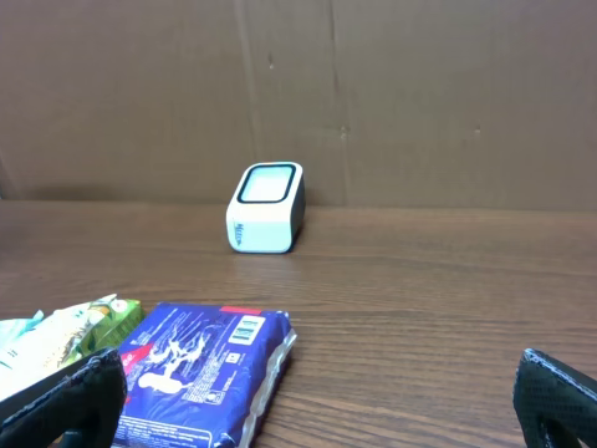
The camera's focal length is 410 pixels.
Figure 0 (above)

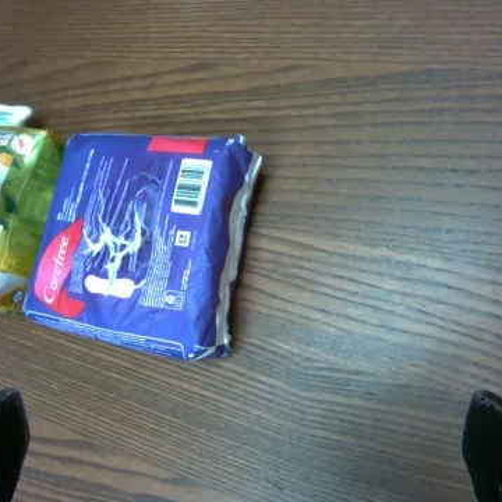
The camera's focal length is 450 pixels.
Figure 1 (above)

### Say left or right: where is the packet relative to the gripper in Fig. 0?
left

